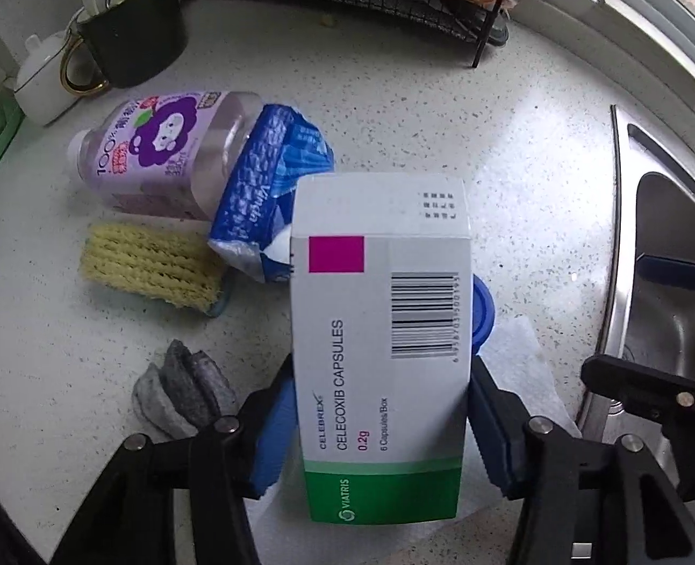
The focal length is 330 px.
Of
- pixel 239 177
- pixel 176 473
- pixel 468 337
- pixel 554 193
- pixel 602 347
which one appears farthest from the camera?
pixel 554 193

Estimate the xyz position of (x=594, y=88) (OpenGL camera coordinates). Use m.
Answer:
(0.250, 0.203, -0.224)

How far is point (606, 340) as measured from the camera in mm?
154

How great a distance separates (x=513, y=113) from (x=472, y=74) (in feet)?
0.156

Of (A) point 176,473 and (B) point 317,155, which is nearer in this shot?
(A) point 176,473

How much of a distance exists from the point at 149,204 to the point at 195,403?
93 mm

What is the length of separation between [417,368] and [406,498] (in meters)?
0.050

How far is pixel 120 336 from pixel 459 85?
282 mm

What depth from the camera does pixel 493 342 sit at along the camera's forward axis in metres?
0.153

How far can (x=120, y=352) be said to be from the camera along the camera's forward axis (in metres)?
0.152

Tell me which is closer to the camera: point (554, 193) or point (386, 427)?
point (386, 427)

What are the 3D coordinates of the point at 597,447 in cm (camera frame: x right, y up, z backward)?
(6.6, -4.6, -6.1)

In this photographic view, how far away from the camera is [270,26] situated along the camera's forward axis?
0.224 meters

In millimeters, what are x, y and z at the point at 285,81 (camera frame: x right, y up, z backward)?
(-48, 143, -202)

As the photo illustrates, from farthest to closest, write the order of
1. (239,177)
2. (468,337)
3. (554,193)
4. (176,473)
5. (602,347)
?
1. (554,193)
2. (602,347)
3. (239,177)
4. (468,337)
5. (176,473)

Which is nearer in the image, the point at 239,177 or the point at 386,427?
the point at 386,427

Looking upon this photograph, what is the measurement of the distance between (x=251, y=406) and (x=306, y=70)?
0.735 ft

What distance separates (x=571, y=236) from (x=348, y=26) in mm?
248

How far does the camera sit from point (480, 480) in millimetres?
133

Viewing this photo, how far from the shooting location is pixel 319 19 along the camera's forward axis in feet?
0.744

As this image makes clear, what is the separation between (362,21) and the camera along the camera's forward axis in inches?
8.93

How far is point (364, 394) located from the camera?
0.095 meters

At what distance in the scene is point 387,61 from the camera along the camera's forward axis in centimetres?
21.0
